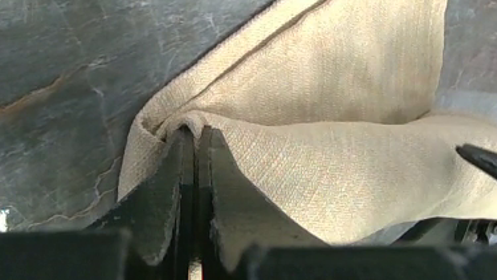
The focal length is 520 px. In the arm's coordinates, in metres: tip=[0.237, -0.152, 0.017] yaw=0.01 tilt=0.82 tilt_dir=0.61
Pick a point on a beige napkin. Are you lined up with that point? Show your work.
Beige napkin: at (318, 93)
Going straight down, the gripper lands at: (170, 123)
Gap right in the picture ~ 0.071 m
Gap up in the picture ~ -0.014 m (measured parallel to the ground, though from here the point appears above the landing spot)
Picture right, in the arm's axes = (cos(yaw), sin(yaw)) = (cos(0.01), sin(0.01)) = (1.000, 0.010)
Picture up, in the arm's axes = (-sin(yaw), cos(yaw)) = (-0.010, 1.000)
Move = gap right * picture right + gap up * picture up = 0.071 * (1.000, 0.010) + (-0.014) * (-0.010, 1.000) = (0.071, -0.013) m
Target = tip + move = (0.237, -0.152) + (0.071, -0.013) = (0.308, -0.165) m
Length of the move = sqrt(0.071**2 + (-0.013)**2) = 0.072 m
Lined up (within 0.02 m)? 0.072 >= 0.02, so no
